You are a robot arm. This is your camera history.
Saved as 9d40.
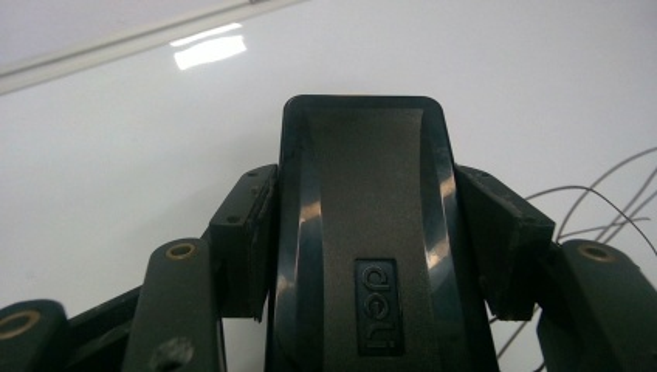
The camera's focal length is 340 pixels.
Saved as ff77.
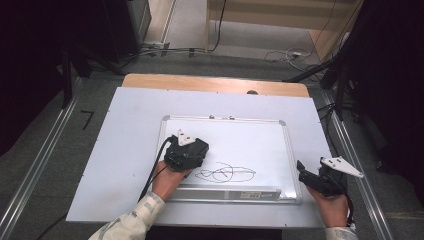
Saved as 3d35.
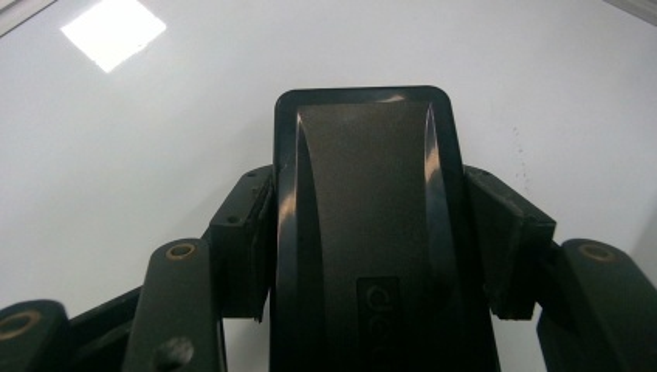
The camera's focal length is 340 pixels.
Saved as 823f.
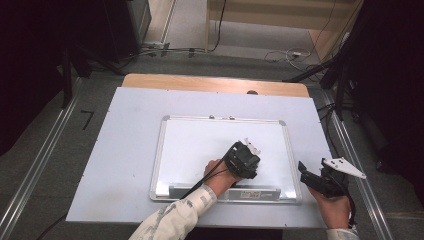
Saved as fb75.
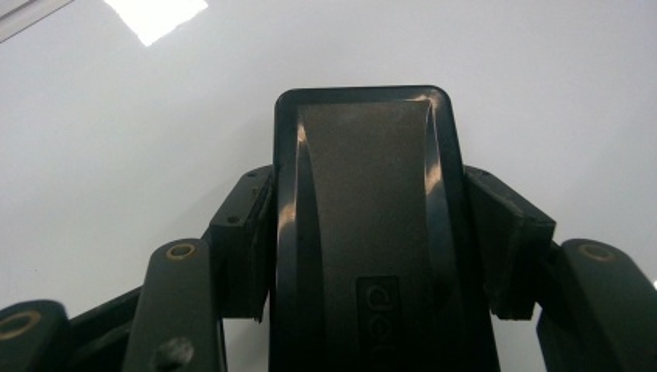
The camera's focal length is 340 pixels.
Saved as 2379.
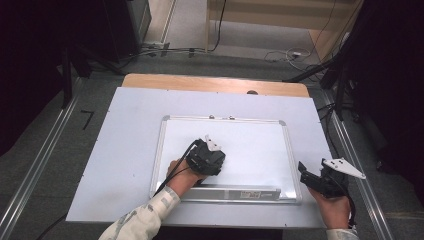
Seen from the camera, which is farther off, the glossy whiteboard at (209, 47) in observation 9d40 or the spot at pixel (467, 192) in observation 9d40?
The glossy whiteboard at (209, 47) in observation 9d40.
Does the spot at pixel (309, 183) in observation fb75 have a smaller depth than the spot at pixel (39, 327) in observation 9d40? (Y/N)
N.
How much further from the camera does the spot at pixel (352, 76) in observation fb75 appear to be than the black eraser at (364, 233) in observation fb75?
6.6 centimetres.
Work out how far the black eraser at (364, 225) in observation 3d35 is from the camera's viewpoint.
7.7 centimetres.
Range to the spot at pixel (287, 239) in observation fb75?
7.5 centimetres.
